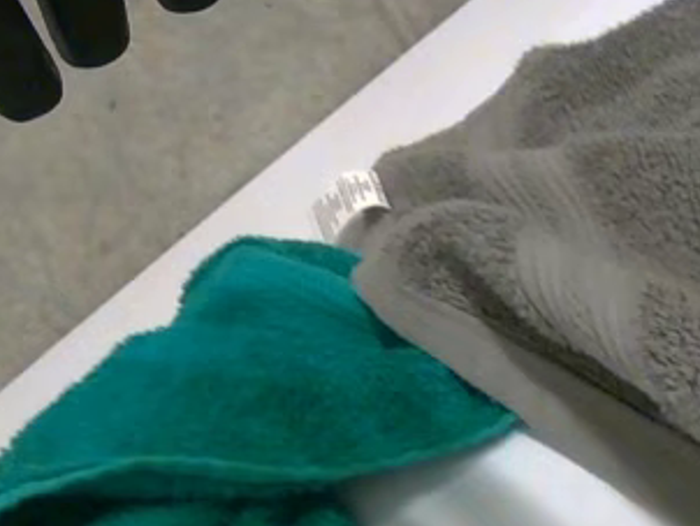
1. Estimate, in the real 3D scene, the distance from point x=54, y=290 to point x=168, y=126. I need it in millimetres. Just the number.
138
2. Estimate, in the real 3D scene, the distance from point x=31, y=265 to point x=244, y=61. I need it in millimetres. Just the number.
205
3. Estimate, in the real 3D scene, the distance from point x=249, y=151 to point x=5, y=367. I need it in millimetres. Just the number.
228
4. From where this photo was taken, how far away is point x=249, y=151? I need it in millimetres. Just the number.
668
